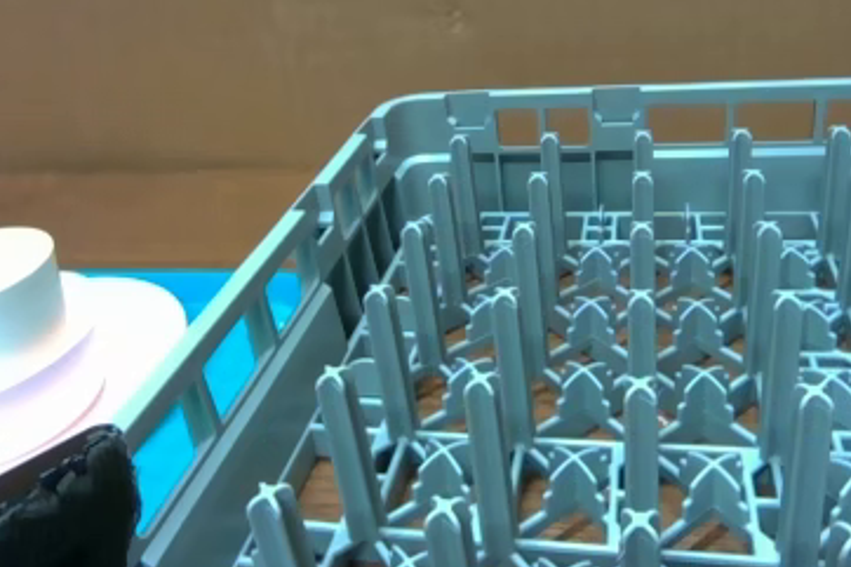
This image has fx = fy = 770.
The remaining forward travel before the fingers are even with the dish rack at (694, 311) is 26.2 centimetres.
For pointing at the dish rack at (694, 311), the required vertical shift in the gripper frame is down.
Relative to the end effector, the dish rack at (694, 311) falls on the right.
